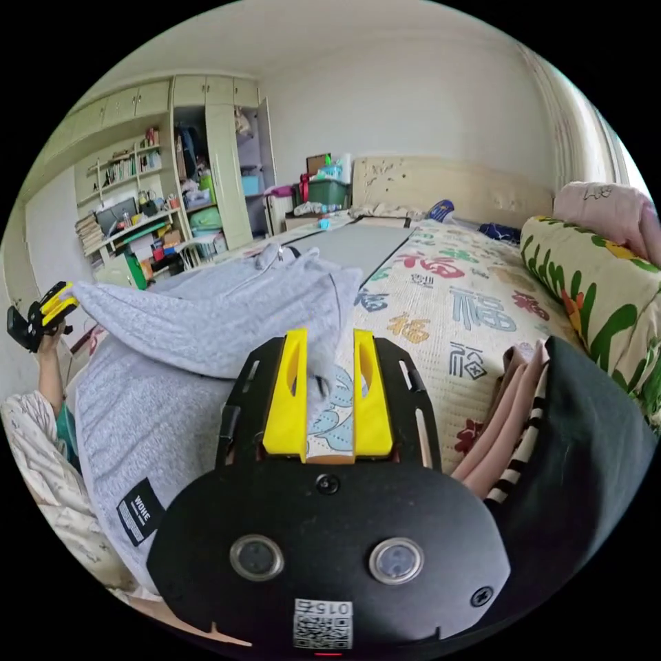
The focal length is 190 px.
What distance is point [171, 268] from the camera at?
(A) 4.7 ft (B) 7.5 ft
B
the depth at point [369, 191]?
(A) 6.6 ft (B) 1.0 ft (C) 1.9 ft (D) 3.6 ft
A
Tell me the depth offset from point [327, 279] to point [326, 261].
(A) 0.3 ft (B) 0.2 ft
A
distance from camera to point [190, 446]?
(A) 0.2 ft (B) 0.6 ft (C) 0.3 ft (D) 0.1 ft
B
Guess how far point [233, 233] is from the lens.
(A) 8.8 ft (B) 83.2 ft (C) 18.6 ft (D) 39.4 ft
A
